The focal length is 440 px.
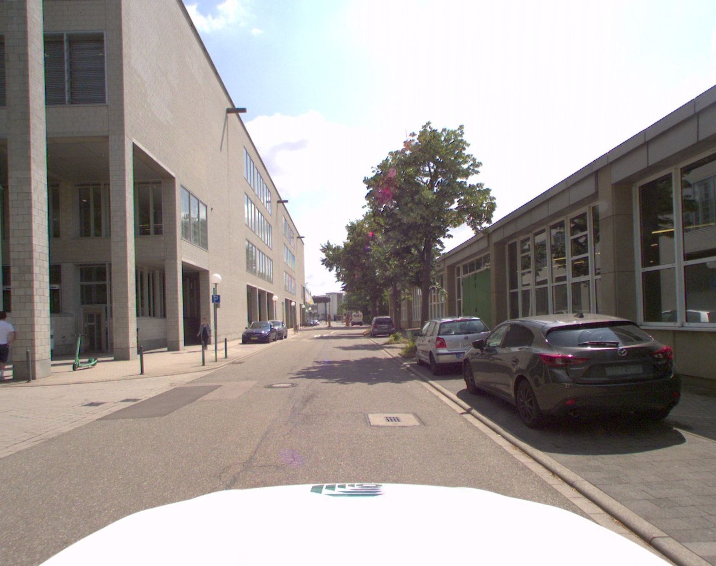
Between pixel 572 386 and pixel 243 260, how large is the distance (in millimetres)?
35805

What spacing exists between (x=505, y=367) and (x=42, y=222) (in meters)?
13.0

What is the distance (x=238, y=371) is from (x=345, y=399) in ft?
20.9

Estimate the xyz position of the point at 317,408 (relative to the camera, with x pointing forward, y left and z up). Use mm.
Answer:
(7374, 716, -2129)

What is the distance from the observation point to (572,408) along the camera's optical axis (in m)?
5.28

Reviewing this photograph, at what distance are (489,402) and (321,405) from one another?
2901mm

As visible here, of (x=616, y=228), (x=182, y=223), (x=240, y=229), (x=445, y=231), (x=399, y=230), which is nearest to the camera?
(x=616, y=228)

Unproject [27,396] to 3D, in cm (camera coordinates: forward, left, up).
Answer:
(945, 747, -252)

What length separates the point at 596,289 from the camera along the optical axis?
459 inches

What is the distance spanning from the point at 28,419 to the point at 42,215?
7.49 meters

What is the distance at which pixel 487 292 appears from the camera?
20.1 metres

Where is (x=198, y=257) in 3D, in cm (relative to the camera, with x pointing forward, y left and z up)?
(2623, 962, 145)

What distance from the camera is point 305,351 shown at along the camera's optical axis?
21117mm

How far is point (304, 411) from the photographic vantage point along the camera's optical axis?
7302 mm

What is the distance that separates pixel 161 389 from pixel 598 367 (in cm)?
949

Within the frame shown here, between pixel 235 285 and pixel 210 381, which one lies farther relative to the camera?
pixel 235 285

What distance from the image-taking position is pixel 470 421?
6425 millimetres

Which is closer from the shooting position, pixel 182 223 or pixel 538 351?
pixel 538 351

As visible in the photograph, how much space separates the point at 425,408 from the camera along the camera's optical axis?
7.38 meters

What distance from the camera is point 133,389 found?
34.4ft

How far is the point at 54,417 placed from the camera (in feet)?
24.2

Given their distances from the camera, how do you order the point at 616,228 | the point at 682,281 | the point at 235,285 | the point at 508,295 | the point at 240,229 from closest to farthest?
the point at 682,281
the point at 616,228
the point at 508,295
the point at 235,285
the point at 240,229

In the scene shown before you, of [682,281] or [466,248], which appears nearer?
[682,281]
